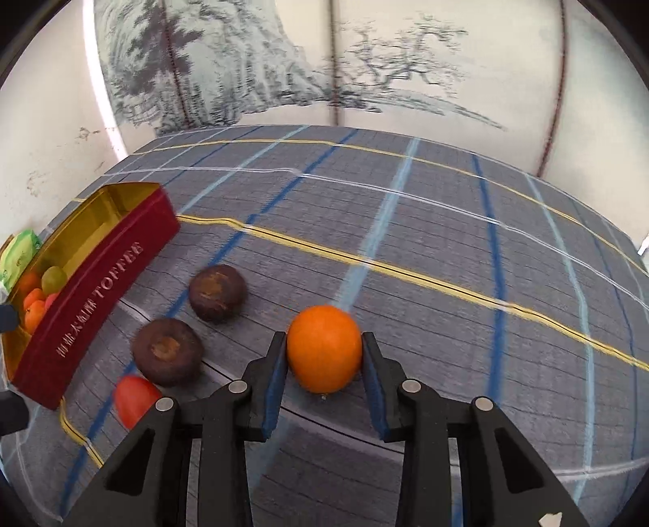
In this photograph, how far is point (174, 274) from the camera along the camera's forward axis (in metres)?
0.17

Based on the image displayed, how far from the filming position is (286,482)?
8.6 cm

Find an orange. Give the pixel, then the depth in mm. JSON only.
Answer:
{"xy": [324, 349], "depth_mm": 97}

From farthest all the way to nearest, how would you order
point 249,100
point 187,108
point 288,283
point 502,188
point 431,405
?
point 187,108
point 249,100
point 502,188
point 288,283
point 431,405

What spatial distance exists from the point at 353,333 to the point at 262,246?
0.381 feet

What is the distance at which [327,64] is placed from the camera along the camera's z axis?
411 millimetres

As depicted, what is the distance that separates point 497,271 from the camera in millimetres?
162

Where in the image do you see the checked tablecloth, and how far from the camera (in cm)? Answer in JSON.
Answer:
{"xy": [446, 226], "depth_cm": 19.9}

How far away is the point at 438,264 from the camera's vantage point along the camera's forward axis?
170mm

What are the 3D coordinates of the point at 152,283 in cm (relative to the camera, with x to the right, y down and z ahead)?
(-13.7, 0.6, 16.7)

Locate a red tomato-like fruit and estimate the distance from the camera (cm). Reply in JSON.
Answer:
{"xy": [135, 399], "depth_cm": 8.3}

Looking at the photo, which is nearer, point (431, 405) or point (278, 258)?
point (431, 405)

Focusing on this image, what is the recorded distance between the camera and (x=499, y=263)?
168 mm

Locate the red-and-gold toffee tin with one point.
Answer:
[93, 300]

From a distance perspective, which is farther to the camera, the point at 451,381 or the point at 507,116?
the point at 507,116

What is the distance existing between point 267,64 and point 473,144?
0.51 meters

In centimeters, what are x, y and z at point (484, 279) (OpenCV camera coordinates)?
(12.1, 0.3, 15.8)

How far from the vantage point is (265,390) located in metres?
0.08

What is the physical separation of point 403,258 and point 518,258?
0.11m

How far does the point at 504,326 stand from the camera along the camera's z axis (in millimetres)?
131

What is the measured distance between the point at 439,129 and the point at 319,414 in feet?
1.81
